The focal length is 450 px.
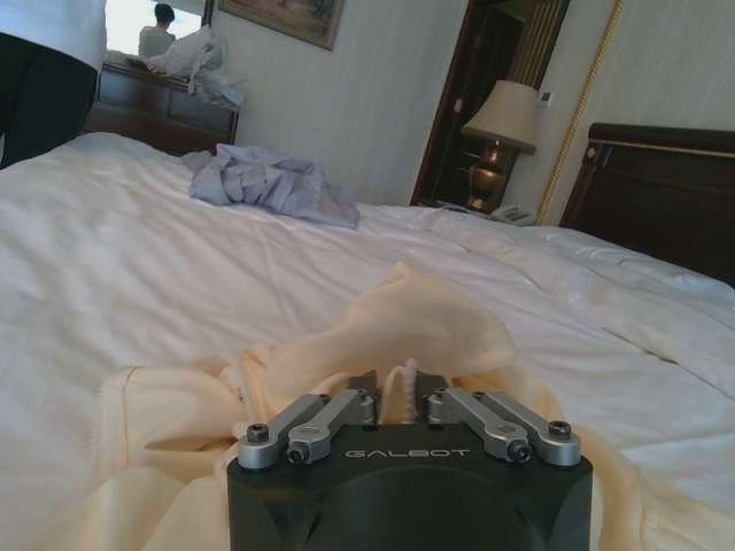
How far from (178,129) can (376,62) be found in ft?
5.20

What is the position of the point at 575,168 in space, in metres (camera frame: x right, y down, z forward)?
(1.064, -0.586, 2.319)

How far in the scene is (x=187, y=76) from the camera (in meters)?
2.65

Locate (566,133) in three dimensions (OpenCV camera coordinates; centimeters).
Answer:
(105.2, -79.1, 239.9)

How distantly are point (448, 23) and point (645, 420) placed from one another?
371.4 cm

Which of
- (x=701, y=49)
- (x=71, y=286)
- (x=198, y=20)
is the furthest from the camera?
(x=198, y=20)

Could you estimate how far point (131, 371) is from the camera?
277mm

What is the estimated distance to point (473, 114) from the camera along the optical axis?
11.762 ft

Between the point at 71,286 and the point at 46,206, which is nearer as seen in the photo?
the point at 71,286

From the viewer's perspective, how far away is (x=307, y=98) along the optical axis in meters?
3.34

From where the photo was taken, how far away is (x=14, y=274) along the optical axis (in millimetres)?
409

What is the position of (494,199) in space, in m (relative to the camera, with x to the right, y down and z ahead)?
(0.734, -0.486, 2.656)

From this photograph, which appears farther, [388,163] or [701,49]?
[388,163]

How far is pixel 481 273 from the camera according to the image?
3.099 ft

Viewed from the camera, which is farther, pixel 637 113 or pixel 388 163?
pixel 388 163

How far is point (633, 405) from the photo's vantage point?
0.51m

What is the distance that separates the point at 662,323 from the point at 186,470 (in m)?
0.80

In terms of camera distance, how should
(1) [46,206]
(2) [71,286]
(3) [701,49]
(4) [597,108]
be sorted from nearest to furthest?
1. (2) [71,286]
2. (1) [46,206]
3. (3) [701,49]
4. (4) [597,108]

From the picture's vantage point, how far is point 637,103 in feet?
6.73

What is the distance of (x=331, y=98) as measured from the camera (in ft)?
11.15

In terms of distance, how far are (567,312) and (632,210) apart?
1.42 m

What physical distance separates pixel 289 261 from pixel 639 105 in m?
2.08

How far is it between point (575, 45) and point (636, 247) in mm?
1245
